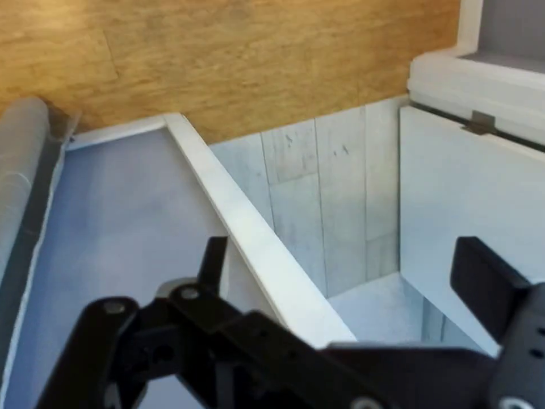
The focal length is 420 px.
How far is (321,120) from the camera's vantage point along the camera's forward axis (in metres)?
1.313

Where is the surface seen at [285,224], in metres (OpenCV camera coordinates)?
(0.043, 0.068, 1.434)

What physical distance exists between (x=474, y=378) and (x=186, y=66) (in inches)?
44.43

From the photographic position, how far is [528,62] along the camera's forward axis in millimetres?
1167

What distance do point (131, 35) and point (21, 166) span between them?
525mm

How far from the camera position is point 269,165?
51.95 inches

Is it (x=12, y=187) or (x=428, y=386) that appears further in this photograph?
(x=12, y=187)

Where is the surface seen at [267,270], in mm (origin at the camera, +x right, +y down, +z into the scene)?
(-7, 83, 525)

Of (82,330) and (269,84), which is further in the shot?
(269,84)

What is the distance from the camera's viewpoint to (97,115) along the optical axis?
1.085m

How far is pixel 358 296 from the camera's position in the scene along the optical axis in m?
1.682

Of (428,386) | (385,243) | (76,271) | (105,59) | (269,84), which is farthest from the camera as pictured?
(385,243)

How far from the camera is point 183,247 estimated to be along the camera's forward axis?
0.606 meters

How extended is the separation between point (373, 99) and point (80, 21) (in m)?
0.867

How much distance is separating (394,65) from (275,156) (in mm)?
468

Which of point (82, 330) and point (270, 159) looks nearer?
point (82, 330)

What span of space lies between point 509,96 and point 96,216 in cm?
98.7

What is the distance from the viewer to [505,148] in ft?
3.463

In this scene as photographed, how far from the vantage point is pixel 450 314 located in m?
1.465

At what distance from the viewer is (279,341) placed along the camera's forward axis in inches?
3.49

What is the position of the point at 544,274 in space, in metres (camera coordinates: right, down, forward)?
(0.676, 0.174, 1.054)

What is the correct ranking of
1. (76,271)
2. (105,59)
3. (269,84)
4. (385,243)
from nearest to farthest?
(76,271)
(105,59)
(269,84)
(385,243)

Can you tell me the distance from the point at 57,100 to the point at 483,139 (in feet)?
3.612
